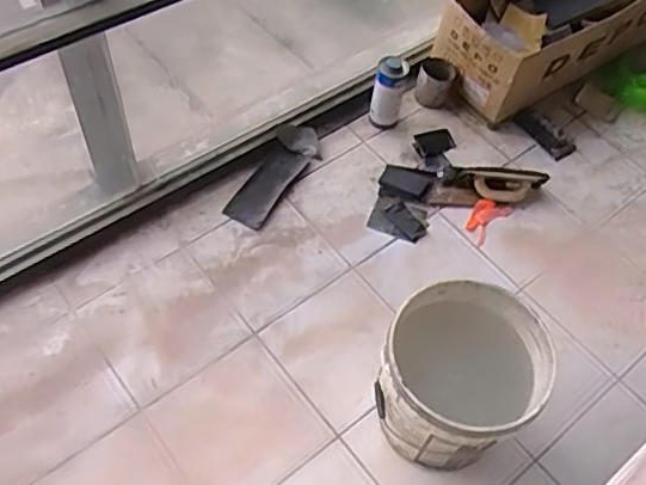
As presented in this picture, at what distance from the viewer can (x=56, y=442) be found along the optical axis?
1.524m

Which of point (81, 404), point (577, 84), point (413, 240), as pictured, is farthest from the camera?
point (577, 84)

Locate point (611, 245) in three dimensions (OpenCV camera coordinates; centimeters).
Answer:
(80.7, 0.8, 186.2)

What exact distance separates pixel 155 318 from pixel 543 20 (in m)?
1.445

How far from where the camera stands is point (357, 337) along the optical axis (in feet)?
5.315

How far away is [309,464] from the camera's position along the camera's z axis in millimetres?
1454

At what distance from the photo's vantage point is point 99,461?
1.462m

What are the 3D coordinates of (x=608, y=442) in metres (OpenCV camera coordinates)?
(0.682, 0.478, 1.593)

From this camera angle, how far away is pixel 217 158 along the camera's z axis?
73.26 inches

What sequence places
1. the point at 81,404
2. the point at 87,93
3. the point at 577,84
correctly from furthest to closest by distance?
1. the point at 577,84
2. the point at 81,404
3. the point at 87,93

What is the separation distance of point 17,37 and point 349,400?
1.007m

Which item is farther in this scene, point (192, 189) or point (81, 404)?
point (192, 189)

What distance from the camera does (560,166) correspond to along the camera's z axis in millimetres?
1989

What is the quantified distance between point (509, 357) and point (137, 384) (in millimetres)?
862

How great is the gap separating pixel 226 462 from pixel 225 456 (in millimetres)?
13

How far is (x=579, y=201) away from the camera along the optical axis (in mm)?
1921

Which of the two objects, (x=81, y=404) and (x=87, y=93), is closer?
(x=87, y=93)

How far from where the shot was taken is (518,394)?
1.315 meters

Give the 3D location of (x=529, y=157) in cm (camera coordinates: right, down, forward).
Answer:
(61.4, -25.4, 198.3)

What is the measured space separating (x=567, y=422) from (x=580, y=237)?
57.7 cm

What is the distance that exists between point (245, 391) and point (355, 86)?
3.197 feet

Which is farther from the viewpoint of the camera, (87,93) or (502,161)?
(502,161)

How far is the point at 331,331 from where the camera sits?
162.6cm
